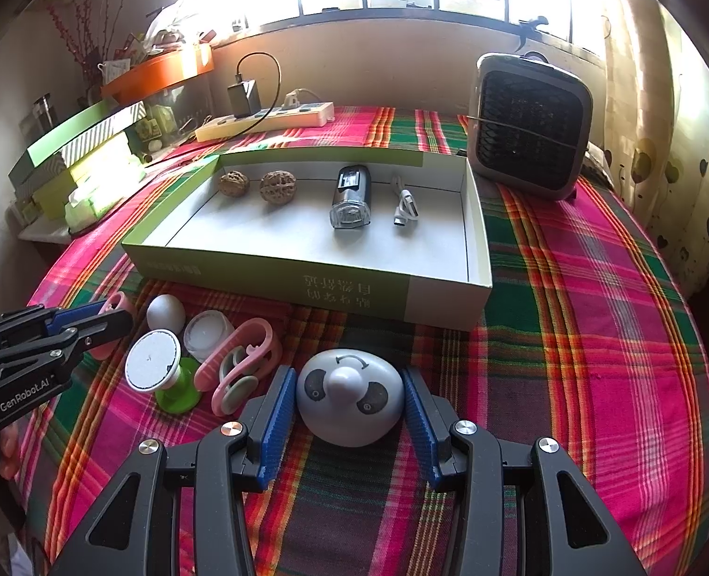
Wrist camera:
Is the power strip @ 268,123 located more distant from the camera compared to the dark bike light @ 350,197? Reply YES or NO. YES
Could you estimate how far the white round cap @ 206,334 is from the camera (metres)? 0.131 metres
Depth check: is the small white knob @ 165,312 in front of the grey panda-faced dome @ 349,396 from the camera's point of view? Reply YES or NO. NO
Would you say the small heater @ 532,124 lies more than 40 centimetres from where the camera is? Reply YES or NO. NO
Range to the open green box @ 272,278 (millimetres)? 146 millimetres
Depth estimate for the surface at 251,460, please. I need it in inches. 2.6 inches
